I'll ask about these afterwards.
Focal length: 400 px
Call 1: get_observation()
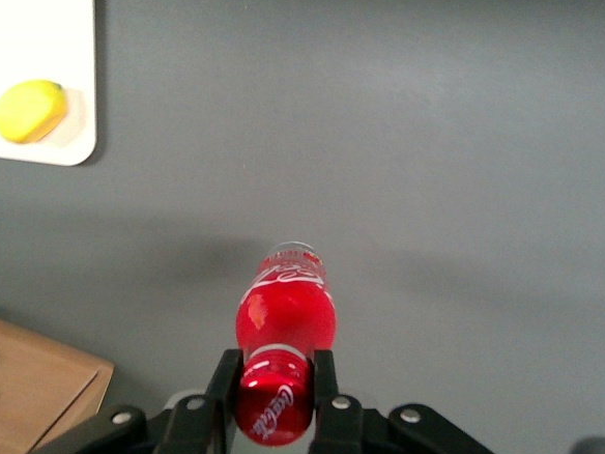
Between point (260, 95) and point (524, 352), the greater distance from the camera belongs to point (524, 352).
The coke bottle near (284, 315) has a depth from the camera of 16.9 cm.
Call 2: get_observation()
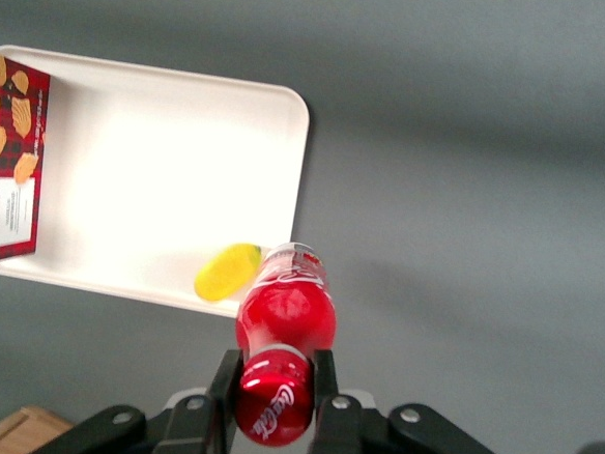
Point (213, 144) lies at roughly 44.9 cm from the camera.
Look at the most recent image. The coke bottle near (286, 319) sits 16.5 cm from the camera.
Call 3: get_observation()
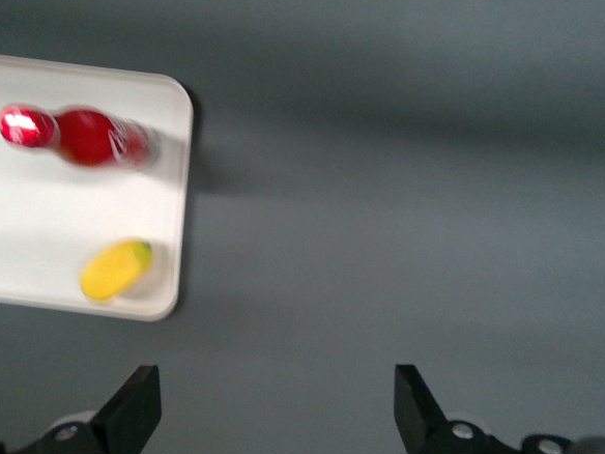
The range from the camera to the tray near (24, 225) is 44.4 cm.
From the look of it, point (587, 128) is 44.5 cm from the camera.
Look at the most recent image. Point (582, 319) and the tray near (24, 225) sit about 65.6 cm from each other.
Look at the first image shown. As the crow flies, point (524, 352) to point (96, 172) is 60.9 cm.
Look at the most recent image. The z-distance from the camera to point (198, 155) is 44.0 cm.
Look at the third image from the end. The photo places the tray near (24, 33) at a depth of 43.7 cm.
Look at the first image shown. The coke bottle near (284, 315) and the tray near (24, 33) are 47.4 cm apart.
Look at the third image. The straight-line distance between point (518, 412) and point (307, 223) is 34.7 cm.
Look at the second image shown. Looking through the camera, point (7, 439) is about 45.8 cm away.
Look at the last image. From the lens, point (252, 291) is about 45.8 cm away.
